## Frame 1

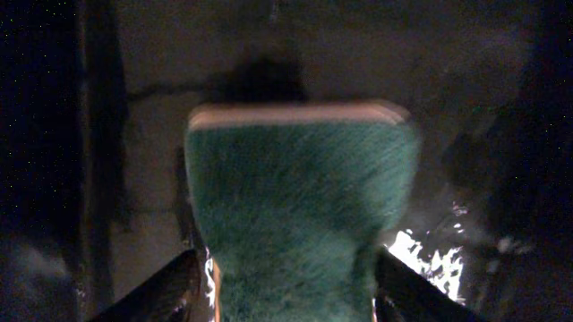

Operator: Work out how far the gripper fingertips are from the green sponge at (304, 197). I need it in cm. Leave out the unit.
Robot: 2.5
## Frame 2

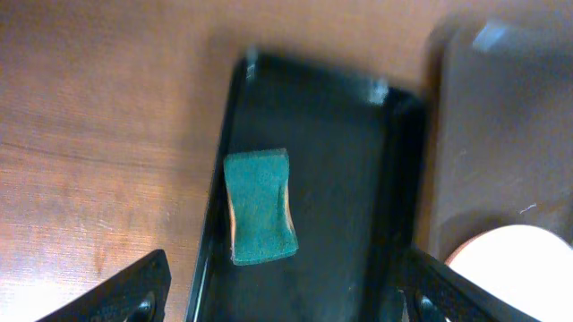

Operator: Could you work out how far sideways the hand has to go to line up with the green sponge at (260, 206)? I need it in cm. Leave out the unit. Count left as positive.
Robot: +2.4
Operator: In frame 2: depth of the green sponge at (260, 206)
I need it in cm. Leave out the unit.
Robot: 25.7
